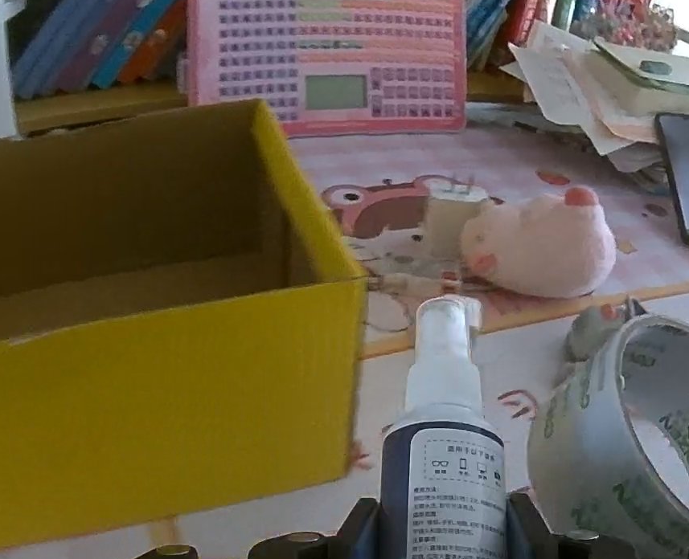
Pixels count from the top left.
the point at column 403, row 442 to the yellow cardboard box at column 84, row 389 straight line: 126 mm
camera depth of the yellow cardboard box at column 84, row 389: 201 mm
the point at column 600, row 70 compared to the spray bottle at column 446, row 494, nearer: The spray bottle at column 446, row 494
